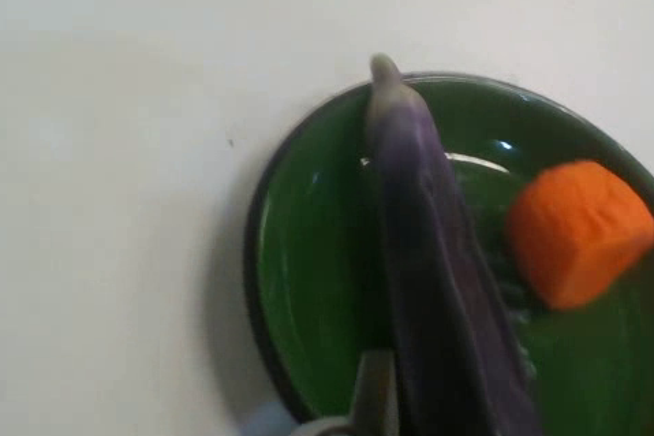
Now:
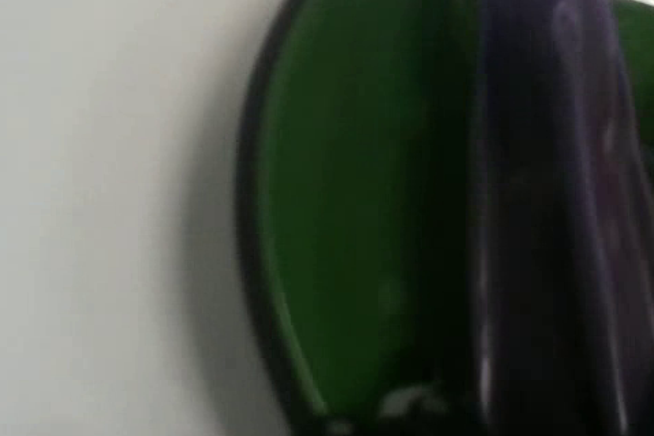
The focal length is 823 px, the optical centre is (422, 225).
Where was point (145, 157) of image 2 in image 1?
[188, 251]
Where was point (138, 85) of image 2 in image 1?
[183, 212]
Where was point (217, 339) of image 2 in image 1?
[232, 352]
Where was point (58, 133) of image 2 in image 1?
[138, 238]
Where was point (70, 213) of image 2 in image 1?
[147, 281]
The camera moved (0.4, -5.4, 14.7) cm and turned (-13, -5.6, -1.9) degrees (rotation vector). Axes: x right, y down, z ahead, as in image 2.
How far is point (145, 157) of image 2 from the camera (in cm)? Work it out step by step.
In image 1: (188, 251)
Lens distortion: small
Corrected for the turn = (188, 251) rotated by (13, 5.6, 1.9) degrees = (272, 57)
Disparity in x = 272 - 145 = 127 px
Pixels from centre = 272 - 422 = -150 px
Depth = (focal length * move right - pixels from centre * move ahead) / disparity = (823 * 0.4 - (-150) * 14.7) / 127 = (329.2 - (-2205)) / 127 = 2534.2 / 127 = 20.0 cm
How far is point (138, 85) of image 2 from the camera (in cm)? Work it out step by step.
In image 1: (183, 212)
Lens distortion: small
Corrected for the turn = (183, 212) rotated by (13, 5.6, 1.9) degrees = (266, 17)
Disparity in x = 266 - 138 = 128 px
Pixels from centre = 266 - 422 = -156 px
Depth = (focal length * move right - pixels from centre * move ahead) / disparity = (823 * 0.4 - (-156) * 14.7) / 128 = (329.2 - (-2293.2)) / 128 = 2622.4 / 128 = 20.5 cm
